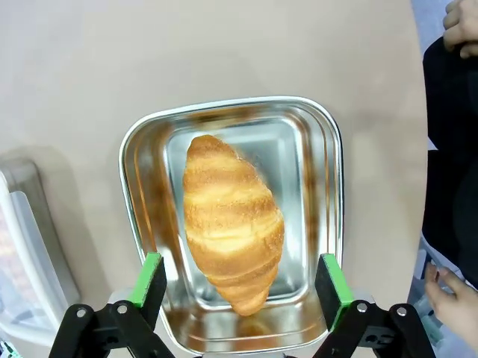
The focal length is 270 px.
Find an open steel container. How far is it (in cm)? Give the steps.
Pixel: (328, 149)
Opposite edges: (132, 234), (343, 220)
Apparent size = sqrt((343 - 132)^2 + (234 - 220)^2) = 211 px
Actual size: about 12.9 cm
Depth = focal length * actual size / apparent size = 270 * 12.9 / 211 = 16.5 cm
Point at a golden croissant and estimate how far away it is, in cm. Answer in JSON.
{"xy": [232, 219], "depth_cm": 16.4}
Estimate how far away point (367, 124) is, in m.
0.19
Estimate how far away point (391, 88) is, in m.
0.18
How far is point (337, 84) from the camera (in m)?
0.19
